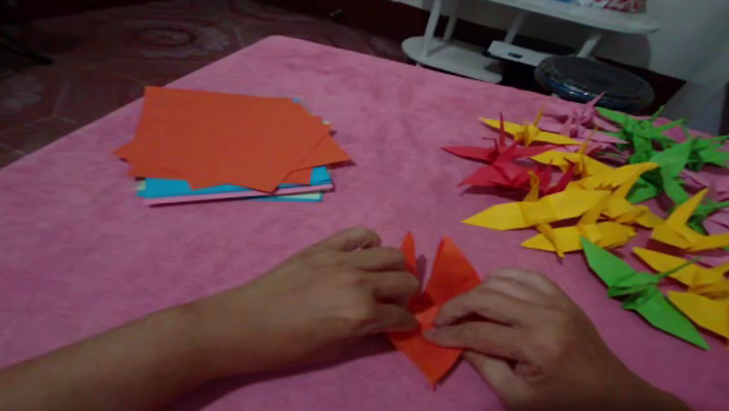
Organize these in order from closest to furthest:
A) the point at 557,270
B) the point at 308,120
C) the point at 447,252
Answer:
the point at 447,252
the point at 557,270
the point at 308,120

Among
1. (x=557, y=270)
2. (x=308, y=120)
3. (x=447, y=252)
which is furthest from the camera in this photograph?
(x=308, y=120)

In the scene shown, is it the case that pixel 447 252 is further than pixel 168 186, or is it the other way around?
pixel 168 186

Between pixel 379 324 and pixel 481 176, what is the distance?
240 millimetres

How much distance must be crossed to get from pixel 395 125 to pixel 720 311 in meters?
0.397

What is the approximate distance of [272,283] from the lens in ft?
0.762

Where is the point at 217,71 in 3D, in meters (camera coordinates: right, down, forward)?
(-0.188, -0.232, 0.549)

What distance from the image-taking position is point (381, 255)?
0.826 feet

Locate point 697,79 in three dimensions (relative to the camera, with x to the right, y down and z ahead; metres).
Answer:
(1.480, -0.739, 1.621)

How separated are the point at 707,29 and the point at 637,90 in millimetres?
984

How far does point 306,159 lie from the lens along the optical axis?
16.10 inches

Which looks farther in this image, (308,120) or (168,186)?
(308,120)

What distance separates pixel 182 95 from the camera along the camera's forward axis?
18.22 inches

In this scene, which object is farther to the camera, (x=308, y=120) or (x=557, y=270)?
(x=308, y=120)

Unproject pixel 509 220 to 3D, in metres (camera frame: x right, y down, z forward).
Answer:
(0.138, 0.019, 0.368)

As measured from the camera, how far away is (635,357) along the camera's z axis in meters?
0.277

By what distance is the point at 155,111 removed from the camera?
17.15 inches

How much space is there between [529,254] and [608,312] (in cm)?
8.4

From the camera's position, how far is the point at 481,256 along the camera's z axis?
1.122 feet

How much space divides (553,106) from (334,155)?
1.226 ft

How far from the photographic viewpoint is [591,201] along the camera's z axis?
35.8 cm

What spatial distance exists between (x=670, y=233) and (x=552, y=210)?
0.125 metres

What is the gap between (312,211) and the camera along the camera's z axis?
36.8cm
